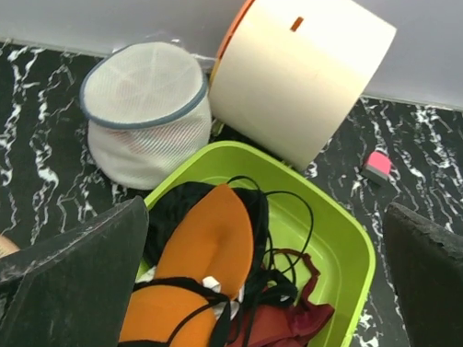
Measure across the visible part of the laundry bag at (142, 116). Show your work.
Physical span ≈ 15.1 cm
Endpoints: (88, 127), (208, 104)
Span in the image = √((208 − 88)² + (127 − 104)²) = 122 px
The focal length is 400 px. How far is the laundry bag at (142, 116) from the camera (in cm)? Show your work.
Depth = focal length × physical span ÷ span in the image = 400 × 15.1 ÷ 122 = 49.5 cm
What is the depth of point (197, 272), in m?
0.452
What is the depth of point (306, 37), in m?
0.460
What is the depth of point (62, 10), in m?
0.614
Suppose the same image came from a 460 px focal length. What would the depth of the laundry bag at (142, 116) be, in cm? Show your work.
Depth = focal length × physical span ÷ span in the image = 460 × 15.1 ÷ 122 = 56.9 cm
